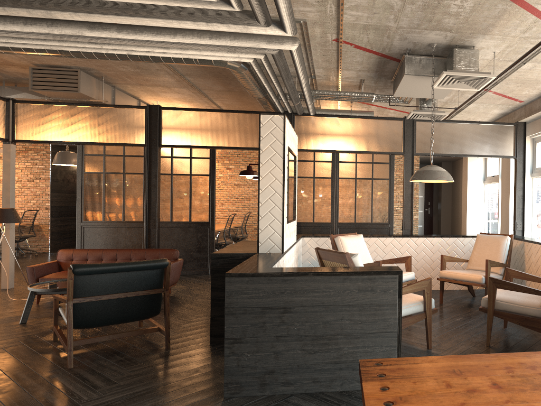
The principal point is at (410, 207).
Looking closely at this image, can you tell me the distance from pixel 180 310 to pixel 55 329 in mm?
1384

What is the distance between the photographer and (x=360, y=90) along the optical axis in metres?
6.98

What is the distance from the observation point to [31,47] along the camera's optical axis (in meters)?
4.14

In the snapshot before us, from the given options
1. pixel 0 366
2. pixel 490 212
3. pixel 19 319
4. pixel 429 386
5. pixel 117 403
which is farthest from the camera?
pixel 490 212

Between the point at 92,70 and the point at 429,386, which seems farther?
the point at 92,70

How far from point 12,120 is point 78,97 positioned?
44.0 inches

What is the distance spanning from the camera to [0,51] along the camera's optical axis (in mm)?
4362

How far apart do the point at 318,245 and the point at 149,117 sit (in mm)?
3279

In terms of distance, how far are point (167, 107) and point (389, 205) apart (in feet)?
13.1

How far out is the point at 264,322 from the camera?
2933 millimetres

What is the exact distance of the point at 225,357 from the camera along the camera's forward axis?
2.89 meters

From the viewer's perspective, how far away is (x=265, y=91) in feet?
19.9

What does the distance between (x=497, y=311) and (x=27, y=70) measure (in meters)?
7.11

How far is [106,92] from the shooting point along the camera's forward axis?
6.63m

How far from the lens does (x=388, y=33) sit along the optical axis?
464 centimetres

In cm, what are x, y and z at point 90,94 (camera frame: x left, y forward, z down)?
(451, 620, -159)

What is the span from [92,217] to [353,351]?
267 inches

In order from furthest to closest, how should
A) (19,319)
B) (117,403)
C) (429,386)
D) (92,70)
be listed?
(92,70) > (19,319) > (117,403) > (429,386)

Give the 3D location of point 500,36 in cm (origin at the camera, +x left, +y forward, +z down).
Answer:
(-96, 469, -183)

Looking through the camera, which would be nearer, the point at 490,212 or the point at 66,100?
the point at 66,100

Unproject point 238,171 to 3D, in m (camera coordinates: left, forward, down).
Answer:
(4.46, 11.43, -0.93)

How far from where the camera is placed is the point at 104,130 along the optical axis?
6.58 m

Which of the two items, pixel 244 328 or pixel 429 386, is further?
pixel 244 328
